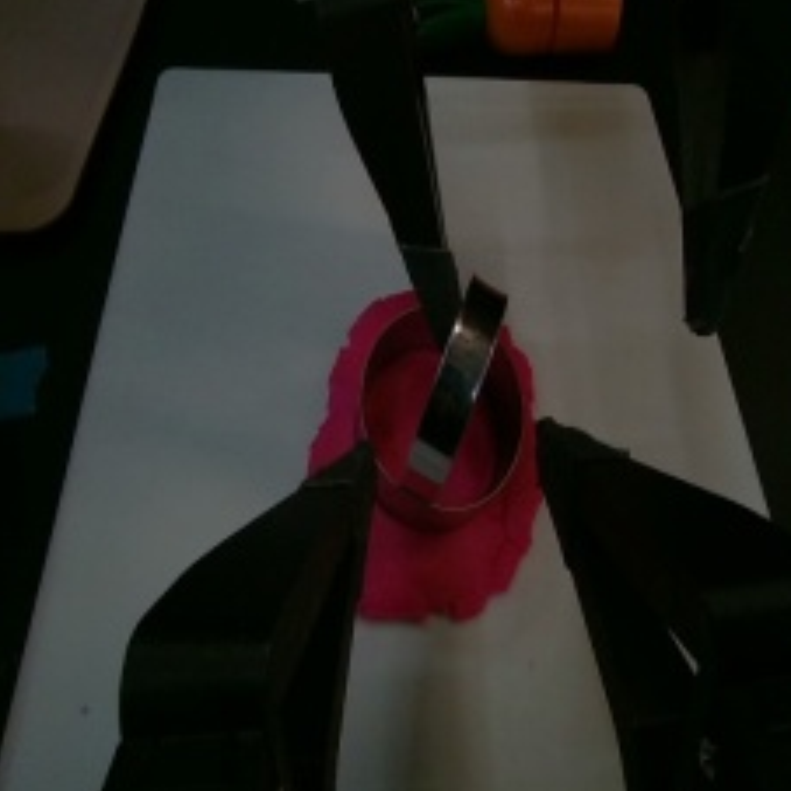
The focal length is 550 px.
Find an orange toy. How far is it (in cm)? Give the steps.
Pixel: (547, 1)
Edges: (488, 8), (621, 8)
Size in the image = 621 - 488 = 133 px
Actual size ≈ 7.3 cm
Depth = focal length × actual size / size in the image = 550 × 7.3 / 133 = 30.2 cm
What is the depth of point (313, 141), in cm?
27.4
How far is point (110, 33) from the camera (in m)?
0.30
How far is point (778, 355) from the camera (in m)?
0.25
